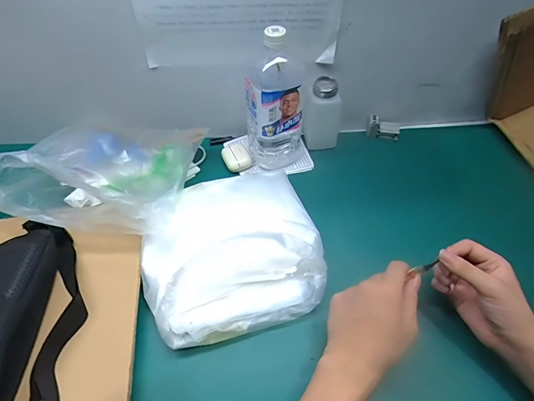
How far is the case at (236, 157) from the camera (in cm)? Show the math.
Edge pixels: (230, 145), (243, 170)
Physical span ≈ 4.9 cm
Span in the image = √((243 − 230)² + (170 − 145)²) = 28 px
Focal length ≈ 350 px
Depth = focal length × physical span ÷ span in the image = 350 × 4.9 ÷ 28 = 61.3 cm
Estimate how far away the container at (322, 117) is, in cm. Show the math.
Edge pixels: (326, 76), (318, 150)
Physical span ≈ 12.9 cm
Span in the image = √((326 − 318)² + (150 − 76)²) = 74 px
Depth = focal length × physical span ÷ span in the image = 350 × 12.9 ÷ 74 = 61.0 cm
